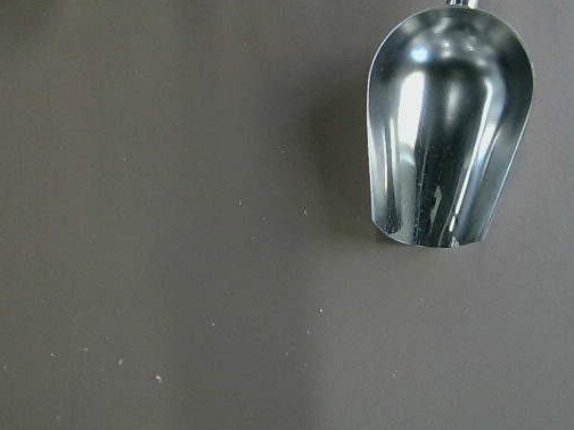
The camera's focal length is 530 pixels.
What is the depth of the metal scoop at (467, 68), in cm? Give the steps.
True size ≈ 9.2 cm
Edge pixels: (370, 68), (531, 68)
Size in pixels = 531 - 370 = 161 px
Depth = focal length · true size / size in pixels = 530 · 9.2 / 161 = 30.3 cm
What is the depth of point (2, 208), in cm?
34.7
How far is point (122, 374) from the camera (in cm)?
33.7
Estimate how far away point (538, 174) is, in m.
0.34
